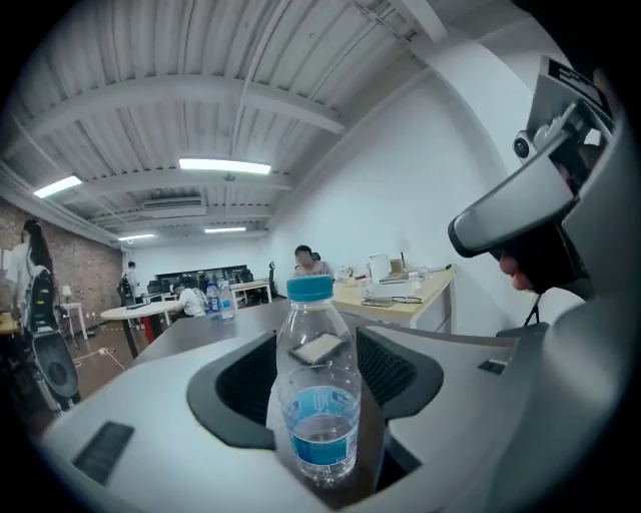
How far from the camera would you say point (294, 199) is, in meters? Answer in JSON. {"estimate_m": 3.54}
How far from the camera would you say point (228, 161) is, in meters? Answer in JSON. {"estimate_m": 1.63}
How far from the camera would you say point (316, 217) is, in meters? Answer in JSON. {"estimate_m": 2.87}
